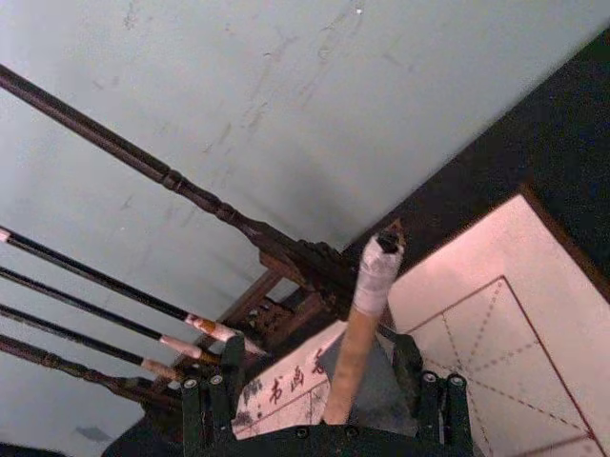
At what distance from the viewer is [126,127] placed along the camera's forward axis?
0.340 meters

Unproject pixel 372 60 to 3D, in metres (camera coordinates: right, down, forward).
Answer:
(0.057, -0.138, 0.306)

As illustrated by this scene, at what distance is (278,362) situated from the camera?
1.364 feet

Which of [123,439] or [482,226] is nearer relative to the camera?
[482,226]

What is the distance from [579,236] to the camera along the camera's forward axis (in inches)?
8.73

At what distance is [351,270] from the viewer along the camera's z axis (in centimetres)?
32.4

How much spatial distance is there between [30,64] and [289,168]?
9.10 inches

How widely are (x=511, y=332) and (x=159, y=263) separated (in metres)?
0.378

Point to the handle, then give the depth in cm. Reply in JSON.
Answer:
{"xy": [360, 314], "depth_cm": 16.1}

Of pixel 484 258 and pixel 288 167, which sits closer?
pixel 484 258

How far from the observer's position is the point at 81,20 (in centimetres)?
28.4

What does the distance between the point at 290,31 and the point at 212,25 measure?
0.198 feet

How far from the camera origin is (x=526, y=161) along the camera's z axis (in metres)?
0.283

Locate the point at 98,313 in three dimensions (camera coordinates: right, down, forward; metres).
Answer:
(-0.166, 0.069, 0.303)

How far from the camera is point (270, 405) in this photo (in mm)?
392

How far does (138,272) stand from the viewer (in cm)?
46.4

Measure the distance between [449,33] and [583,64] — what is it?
0.105 metres

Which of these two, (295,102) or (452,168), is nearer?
(295,102)
